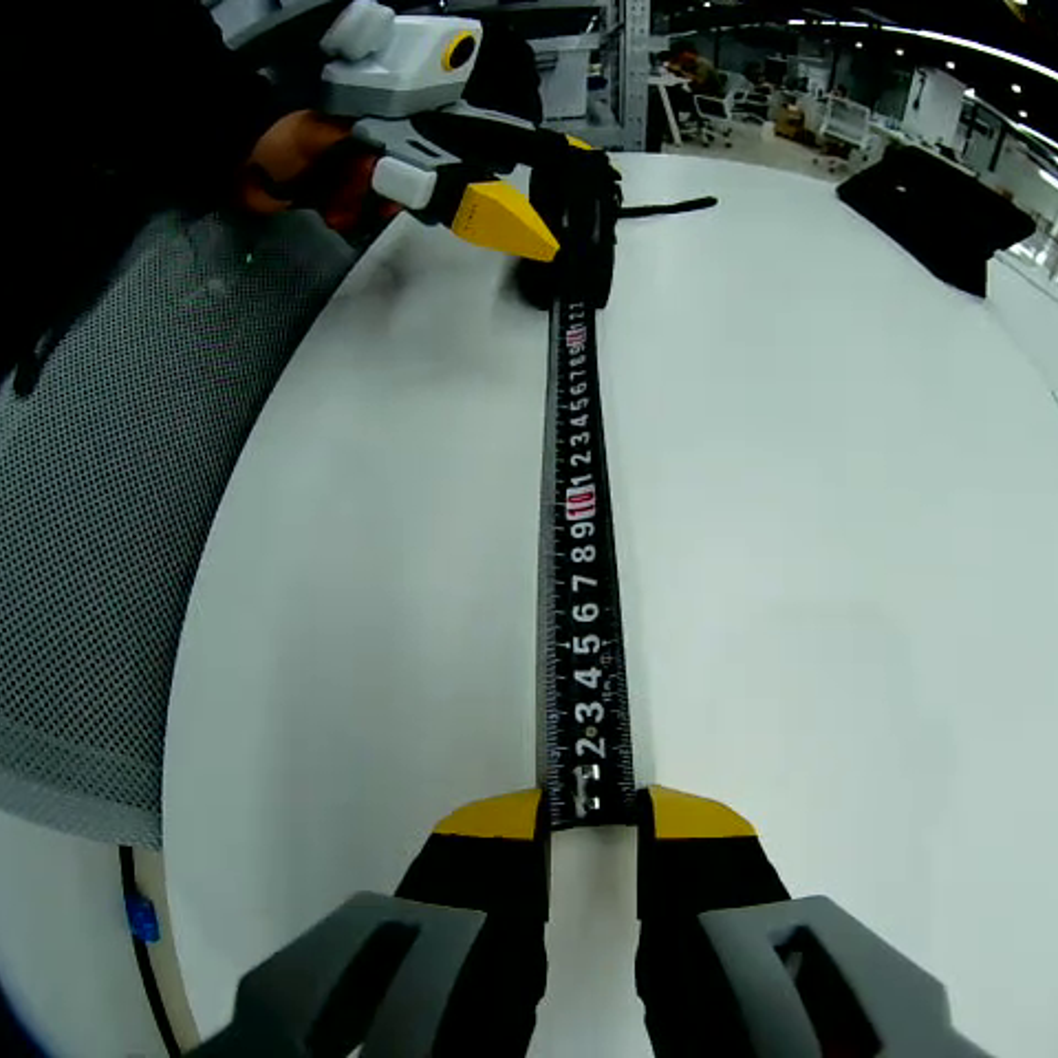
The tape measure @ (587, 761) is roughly 2.4 centimeters across.
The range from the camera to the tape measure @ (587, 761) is 11.1 centimeters.
